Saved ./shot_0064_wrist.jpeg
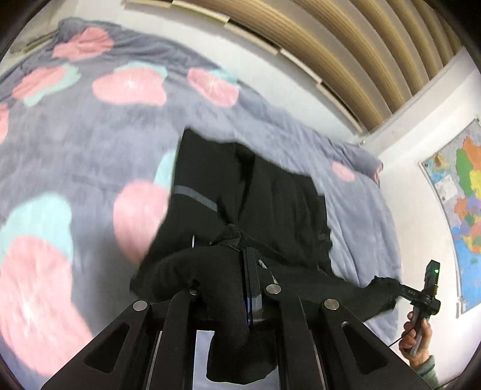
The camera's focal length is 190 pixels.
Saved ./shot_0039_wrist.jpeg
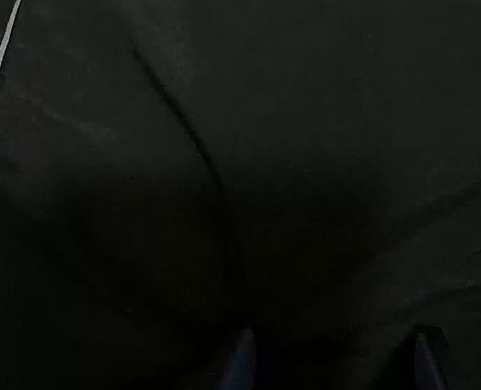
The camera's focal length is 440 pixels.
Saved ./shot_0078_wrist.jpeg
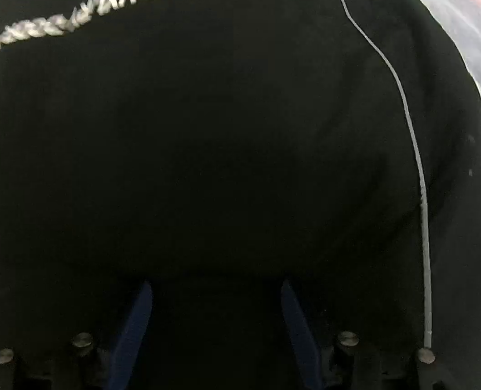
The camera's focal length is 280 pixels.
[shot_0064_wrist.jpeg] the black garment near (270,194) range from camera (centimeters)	38.0
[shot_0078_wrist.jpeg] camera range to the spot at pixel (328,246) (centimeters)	12.3
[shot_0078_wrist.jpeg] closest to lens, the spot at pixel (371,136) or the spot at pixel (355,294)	spot at pixel (355,294)
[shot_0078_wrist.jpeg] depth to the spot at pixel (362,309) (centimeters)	11.3
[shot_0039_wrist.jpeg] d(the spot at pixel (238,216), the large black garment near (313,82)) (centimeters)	4.1
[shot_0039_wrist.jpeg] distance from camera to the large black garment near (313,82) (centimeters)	11.4
